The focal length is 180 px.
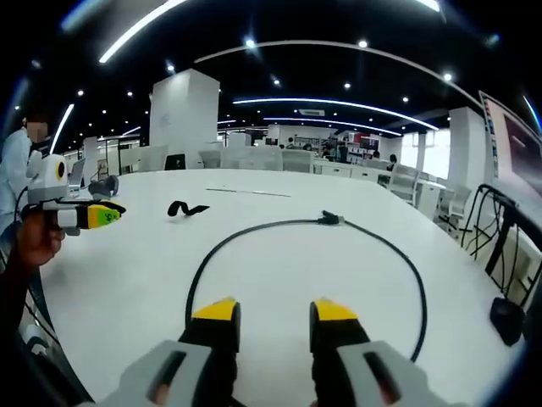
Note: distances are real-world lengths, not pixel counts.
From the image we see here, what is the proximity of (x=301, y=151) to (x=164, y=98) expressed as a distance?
2801 millimetres

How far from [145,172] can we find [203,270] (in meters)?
1.741

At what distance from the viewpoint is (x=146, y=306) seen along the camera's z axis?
13.0cm

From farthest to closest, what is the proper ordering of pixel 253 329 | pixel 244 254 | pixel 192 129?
pixel 192 129 > pixel 244 254 > pixel 253 329

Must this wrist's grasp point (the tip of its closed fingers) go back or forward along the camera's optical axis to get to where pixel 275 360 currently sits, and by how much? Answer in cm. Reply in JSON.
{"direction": "back", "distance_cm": 2.8}

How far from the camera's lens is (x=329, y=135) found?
5.575 m

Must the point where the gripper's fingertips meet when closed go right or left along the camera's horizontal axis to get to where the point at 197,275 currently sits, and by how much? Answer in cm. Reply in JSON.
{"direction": "left", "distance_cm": 9.6}

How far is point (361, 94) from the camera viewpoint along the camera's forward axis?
365.5 cm

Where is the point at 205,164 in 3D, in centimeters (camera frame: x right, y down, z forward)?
(-112.2, -87.7, 273.4)

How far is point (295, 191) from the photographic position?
617mm

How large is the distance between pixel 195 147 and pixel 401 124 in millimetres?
7088

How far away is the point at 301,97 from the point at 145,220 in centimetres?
562.6

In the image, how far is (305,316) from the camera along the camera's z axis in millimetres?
143

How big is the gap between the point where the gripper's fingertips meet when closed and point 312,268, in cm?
9.4

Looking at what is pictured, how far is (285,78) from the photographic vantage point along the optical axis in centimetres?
351.9

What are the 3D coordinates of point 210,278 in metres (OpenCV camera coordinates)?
(-0.071, 0.071, 0.187)

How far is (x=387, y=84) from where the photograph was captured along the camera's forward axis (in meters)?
2.669

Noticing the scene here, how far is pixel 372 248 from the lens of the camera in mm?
258

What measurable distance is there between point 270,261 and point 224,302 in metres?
0.124

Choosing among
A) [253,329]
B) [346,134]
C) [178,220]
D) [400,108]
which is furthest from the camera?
[346,134]

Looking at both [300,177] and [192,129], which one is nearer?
[300,177]

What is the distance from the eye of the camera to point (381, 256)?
0.765 feet

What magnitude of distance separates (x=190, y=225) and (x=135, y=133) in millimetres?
8012

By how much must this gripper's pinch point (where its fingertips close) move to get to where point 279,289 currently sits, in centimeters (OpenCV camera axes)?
(-0.5, 2.1, 5.0)

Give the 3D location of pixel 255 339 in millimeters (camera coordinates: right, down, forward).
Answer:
(-14, 99, 119)

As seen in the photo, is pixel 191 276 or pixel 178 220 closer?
pixel 191 276
